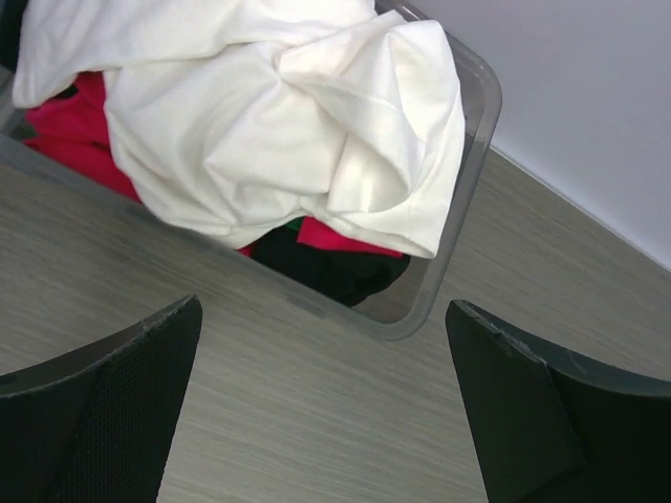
Is the grey bin located at (394,313) situated within 9 cm of the tips of the gripper's fingers, straight-line? nope
Is the cloth located at (348,277) located at a straight-line distance of at most 17 cm from the gripper's fingertips? nope
